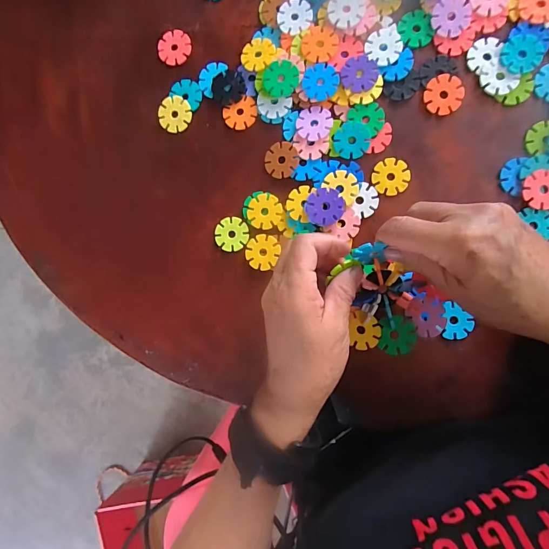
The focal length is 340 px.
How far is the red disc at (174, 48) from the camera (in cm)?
32.4
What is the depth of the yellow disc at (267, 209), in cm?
31.2
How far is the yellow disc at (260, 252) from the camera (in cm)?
31.2
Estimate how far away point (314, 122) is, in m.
0.30
